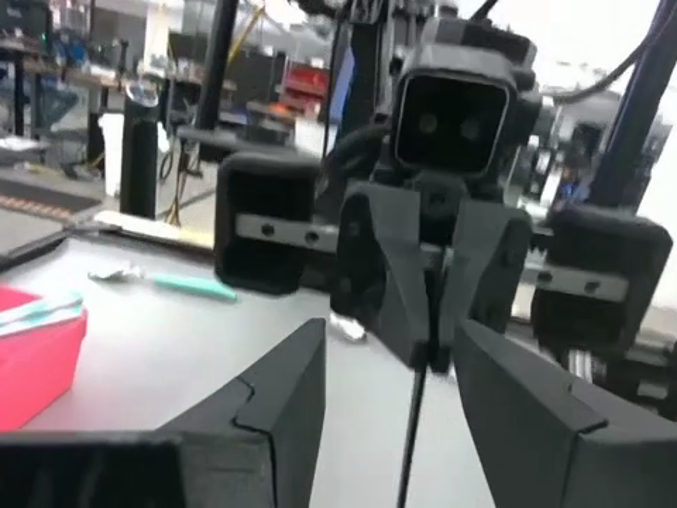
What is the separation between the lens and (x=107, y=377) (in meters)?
0.415

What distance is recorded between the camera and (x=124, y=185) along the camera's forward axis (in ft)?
6.140

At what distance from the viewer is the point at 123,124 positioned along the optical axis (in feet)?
5.941

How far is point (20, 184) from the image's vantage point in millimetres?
3556

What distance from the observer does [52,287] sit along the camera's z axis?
547 millimetres

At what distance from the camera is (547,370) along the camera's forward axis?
0.076m

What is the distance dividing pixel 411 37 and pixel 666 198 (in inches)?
160.60

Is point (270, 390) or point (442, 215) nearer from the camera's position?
point (270, 390)

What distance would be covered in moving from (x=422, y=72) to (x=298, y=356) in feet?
0.471

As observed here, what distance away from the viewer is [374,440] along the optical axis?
407mm

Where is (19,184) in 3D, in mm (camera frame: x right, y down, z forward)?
(-2451, -535, 3548)

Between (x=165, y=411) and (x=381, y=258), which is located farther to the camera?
(x=165, y=411)

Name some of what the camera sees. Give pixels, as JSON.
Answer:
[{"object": "thin handle", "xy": [413, 416]}]

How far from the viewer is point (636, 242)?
18.0cm

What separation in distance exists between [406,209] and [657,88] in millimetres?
568

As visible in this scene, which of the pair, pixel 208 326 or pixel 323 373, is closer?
pixel 323 373

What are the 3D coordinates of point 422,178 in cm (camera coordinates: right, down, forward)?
(3.8, -3.4, 20.4)

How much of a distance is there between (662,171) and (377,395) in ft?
13.296
